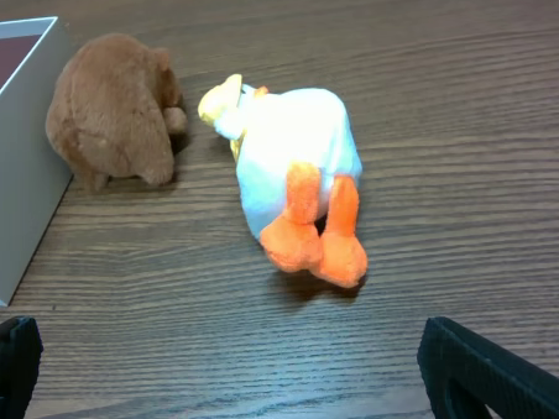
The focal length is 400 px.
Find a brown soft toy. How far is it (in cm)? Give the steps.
Location: (116, 115)
Edge pixels: (107, 34), (121, 176)
Span in pixels = √((121 − 107)² + (176 − 34)²) = 143 px
Real span ≈ 9.8 cm
Distance from the camera = focal length × real span / span in pixels = 400 × 9.8 / 143 = 27.4 cm
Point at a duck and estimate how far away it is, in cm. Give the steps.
Location: (286, 129)
Edge pixels: (261, 87), (349, 287)
Span in pixels = √((349 − 261)² + (287 − 87)²) = 219 px
Real span ≈ 12.8 cm
Distance from the camera = focal length × real span / span in pixels = 400 × 12.8 / 219 = 23.4 cm
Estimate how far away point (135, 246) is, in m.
0.268
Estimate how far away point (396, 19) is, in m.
0.391
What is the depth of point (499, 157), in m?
0.265
